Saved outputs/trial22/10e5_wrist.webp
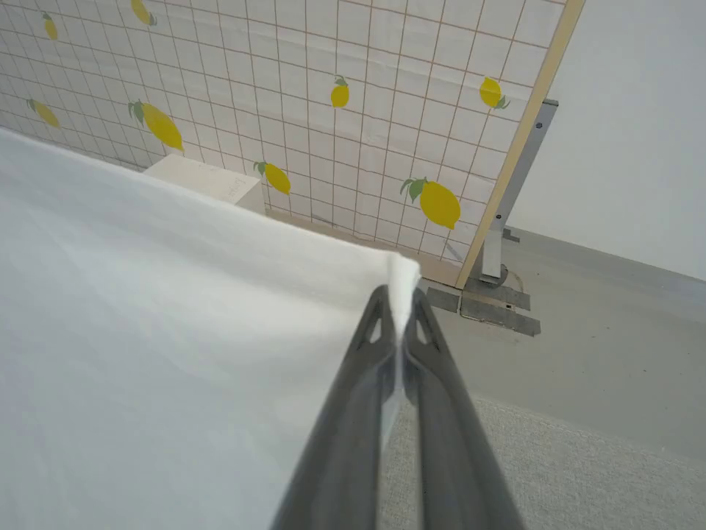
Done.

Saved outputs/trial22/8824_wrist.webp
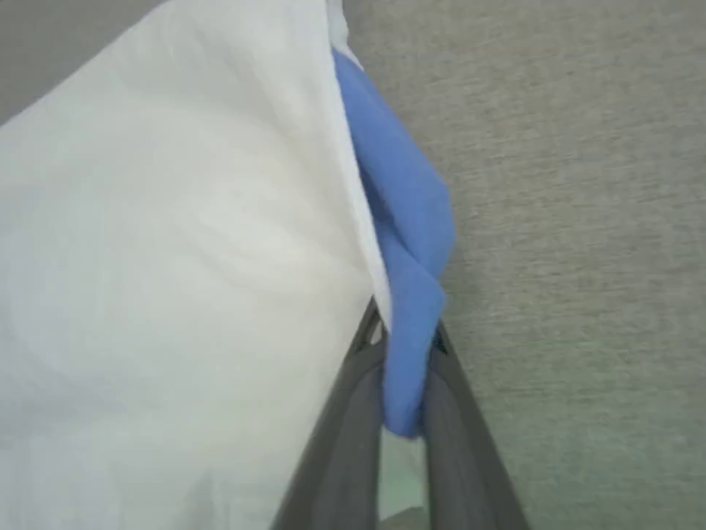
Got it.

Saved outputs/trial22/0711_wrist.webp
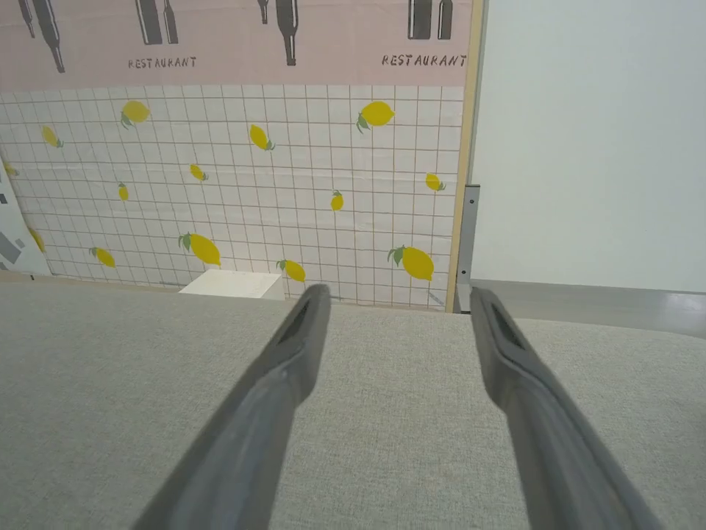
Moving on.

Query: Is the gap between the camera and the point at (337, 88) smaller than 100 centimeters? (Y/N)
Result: Y
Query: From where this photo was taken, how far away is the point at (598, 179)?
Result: 88.6 centimeters
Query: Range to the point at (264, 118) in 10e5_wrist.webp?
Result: 67.8 centimeters
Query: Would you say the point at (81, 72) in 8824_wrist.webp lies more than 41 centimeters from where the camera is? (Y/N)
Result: N
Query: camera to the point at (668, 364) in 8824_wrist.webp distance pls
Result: 8.4 centimeters
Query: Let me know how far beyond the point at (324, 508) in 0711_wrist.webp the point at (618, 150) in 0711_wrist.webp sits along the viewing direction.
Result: 62.9 centimeters
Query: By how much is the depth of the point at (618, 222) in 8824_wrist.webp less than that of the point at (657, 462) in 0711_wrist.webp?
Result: 13.6 centimeters
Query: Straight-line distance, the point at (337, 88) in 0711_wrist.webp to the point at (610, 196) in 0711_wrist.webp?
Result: 74.8 centimeters
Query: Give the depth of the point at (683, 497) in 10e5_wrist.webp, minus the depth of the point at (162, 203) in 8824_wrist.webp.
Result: 4.6 centimeters
